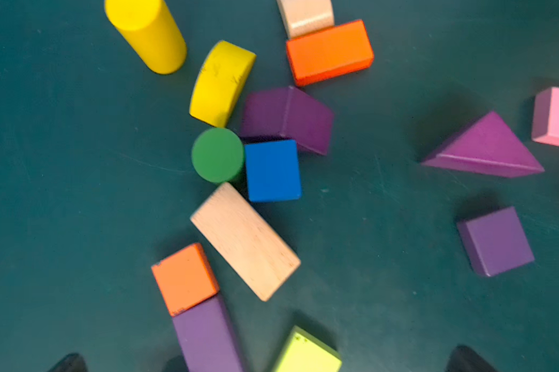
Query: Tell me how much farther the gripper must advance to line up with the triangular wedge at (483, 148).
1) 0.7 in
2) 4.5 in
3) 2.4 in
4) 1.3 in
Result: 2
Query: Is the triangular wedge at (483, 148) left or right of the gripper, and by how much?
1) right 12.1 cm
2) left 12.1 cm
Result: 1
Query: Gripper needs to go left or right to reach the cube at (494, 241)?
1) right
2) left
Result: 1
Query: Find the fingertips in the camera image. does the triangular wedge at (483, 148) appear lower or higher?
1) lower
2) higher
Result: 2
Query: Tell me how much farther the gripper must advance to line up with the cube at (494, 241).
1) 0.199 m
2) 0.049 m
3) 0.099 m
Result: 3
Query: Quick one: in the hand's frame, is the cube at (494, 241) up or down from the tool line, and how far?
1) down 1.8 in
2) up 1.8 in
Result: 1
